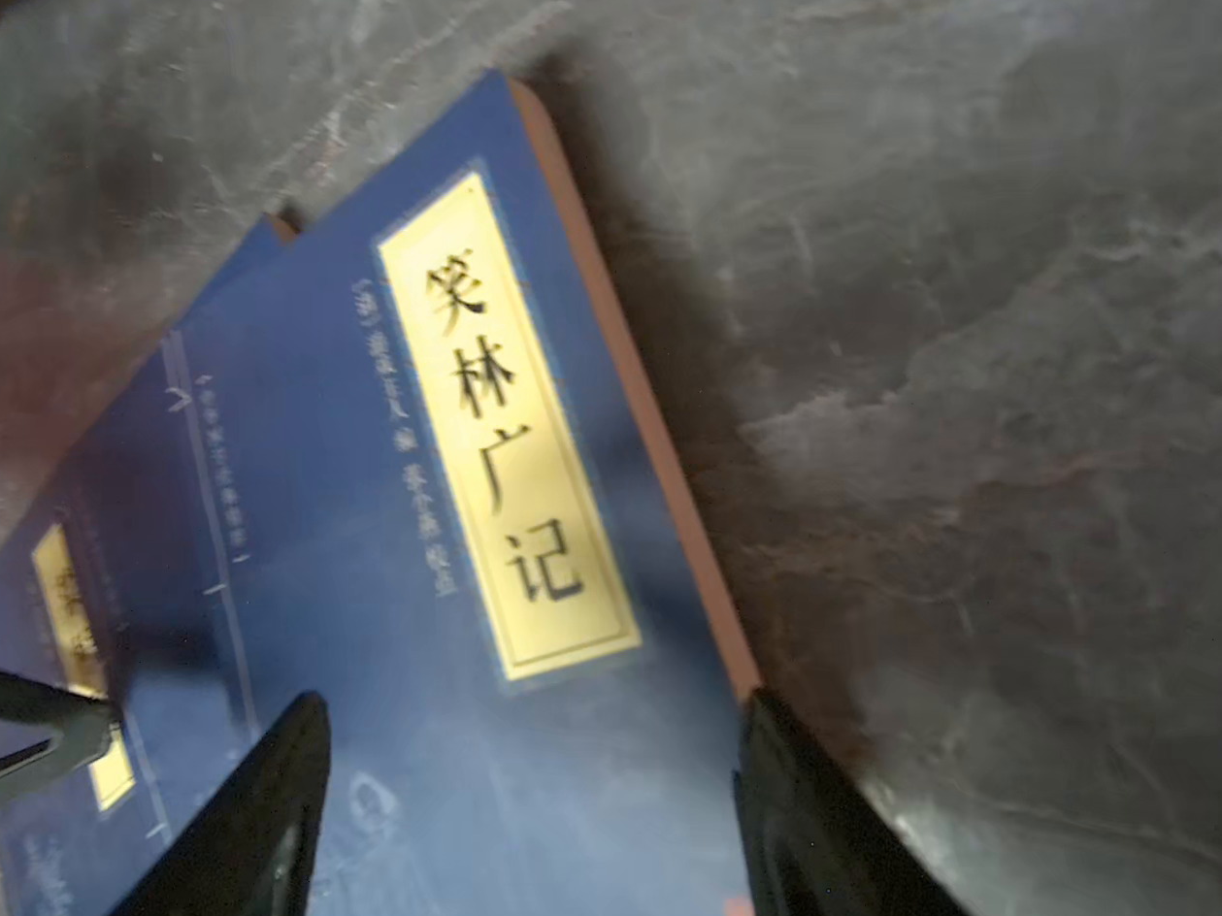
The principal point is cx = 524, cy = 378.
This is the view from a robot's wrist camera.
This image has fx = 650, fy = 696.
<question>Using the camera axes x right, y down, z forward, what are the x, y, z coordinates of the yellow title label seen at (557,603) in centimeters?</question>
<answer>(0.6, 4.1, 12.3)</answer>
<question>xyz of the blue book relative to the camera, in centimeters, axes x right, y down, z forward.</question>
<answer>(-3.5, 2.9, 14.8)</answer>
